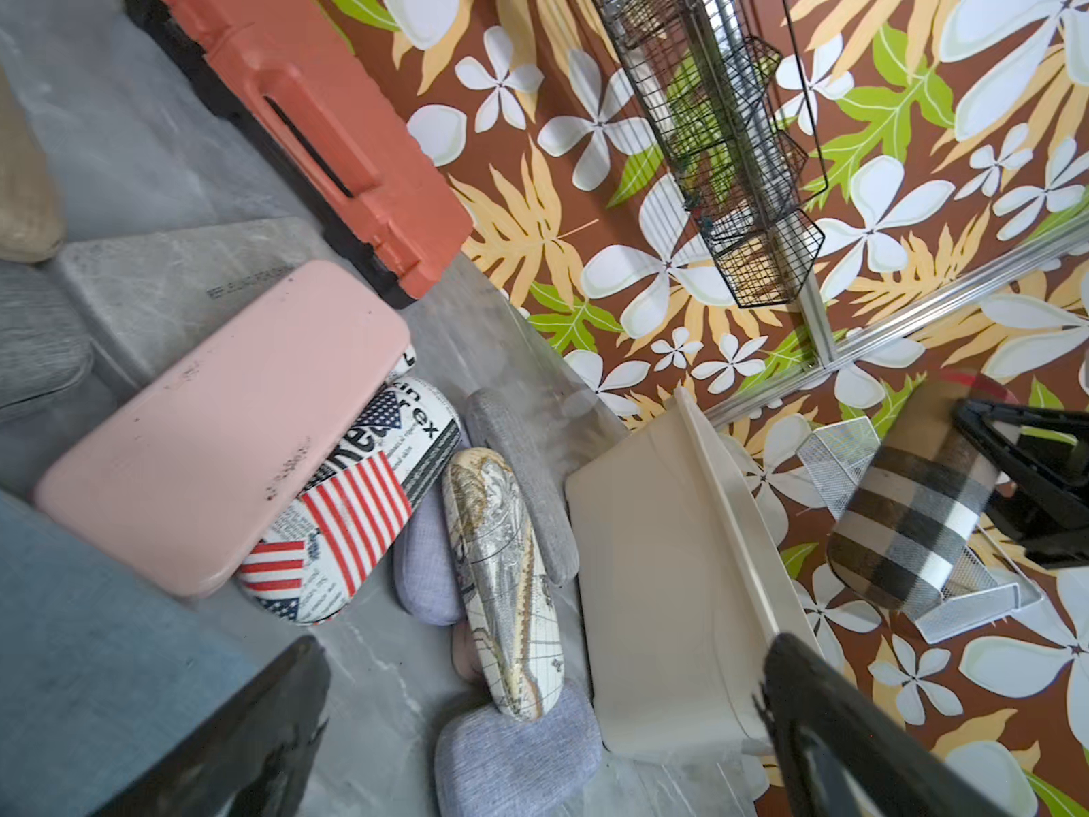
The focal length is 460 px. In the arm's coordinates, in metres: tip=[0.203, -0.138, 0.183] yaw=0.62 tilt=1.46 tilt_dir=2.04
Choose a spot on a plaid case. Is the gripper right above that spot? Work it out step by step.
Plaid case: pixel (898, 540)
Where the gripper would land: (129, 812)
Offset right in the image ~ 0.231 m
Offset up in the image ~ 0.125 m
Image right, in the arm's axes = (cos(yaw), sin(yaw)) = (cos(0.62), sin(0.62)) = (0.814, 0.581)
Image up, in the arm's axes = (-sin(yaw), cos(yaw)) = (-0.581, 0.814)
Move = offset right * image right + offset up * image up = 0.231 * (0.814, 0.581) + 0.125 * (-0.581, 0.814) = (0.115, 0.236) m
New position = tip + move = (0.203, -0.138) + (0.115, 0.236) = (0.318, 0.098) m
Distance to move = sqrt(0.115**2 + 0.236**2) = 0.263 m
Lined up (within 0.02 m)? 0.263 >= 0.02, so no
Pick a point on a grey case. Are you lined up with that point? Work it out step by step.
Grey case: pixel (154, 291)
Where the gripper would land: (129, 812)
Offset right in the image ~ -0.111 m, after correcting for the viewing angle (in raw pixels, the point is right of the landing spot)
Offset up in the image ~ 0.156 m
Image right, in the arm's axes = (cos(yaw), sin(yaw)) = (cos(0.62), sin(0.62)) = (0.814, 0.581)
Image up, in the arm's axes = (-sin(yaw), cos(yaw)) = (-0.581, 0.814)
Move = offset right * image right + offset up * image up = -0.111 * (0.814, 0.581) + 0.156 * (-0.581, 0.814) = (-0.181, 0.062) m
New position = tip + move = (0.203, -0.138) + (-0.181, 0.062) = (0.022, -0.076) m
Distance to move = sqrt((-0.181)**2 + 0.062**2) = 0.191 m
Lined up (within 0.02 m)? 0.191 >= 0.02, so no
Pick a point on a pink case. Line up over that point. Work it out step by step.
Pink case: pixel (182, 478)
Where the gripper would land: (129, 812)
Offset right in the image ~ -0.056 m, after correcting for the viewing angle (in raw pixels, the point is right of the landing spot)
Offset up in the image ~ 0.080 m
Image right, in the arm's axes = (cos(yaw), sin(yaw)) = (cos(0.62), sin(0.62)) = (0.814, 0.581)
Image up, in the arm's axes = (-sin(yaw), cos(yaw)) = (-0.581, 0.814)
Move = offset right * image right + offset up * image up = -0.056 * (0.814, 0.581) + 0.080 * (-0.581, 0.814) = (-0.092, 0.033) m
New position = tip + move = (0.203, -0.138) + (-0.092, 0.033) = (0.111, -0.105) m
Distance to move = sqrt((-0.092)**2 + 0.033**2) = 0.098 m
Lined up already (within 0.02 m)? 0.098 >= 0.02, so no
